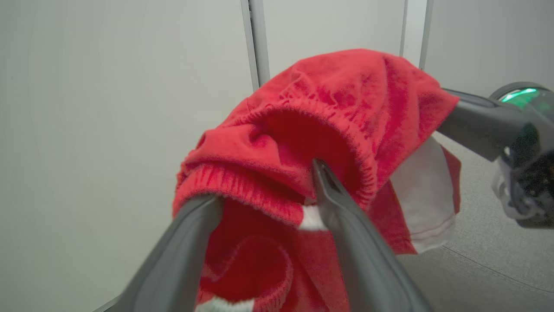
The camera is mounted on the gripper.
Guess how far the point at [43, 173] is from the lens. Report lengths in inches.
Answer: 16.3 inches.
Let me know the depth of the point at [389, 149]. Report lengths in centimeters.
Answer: 10.8 centimeters.
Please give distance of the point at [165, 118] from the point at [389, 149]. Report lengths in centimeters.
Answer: 56.9 centimeters.
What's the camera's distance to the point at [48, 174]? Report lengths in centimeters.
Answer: 42.1 centimeters.
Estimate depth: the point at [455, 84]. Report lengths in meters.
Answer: 1.147 meters.
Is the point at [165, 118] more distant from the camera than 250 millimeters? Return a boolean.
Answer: True
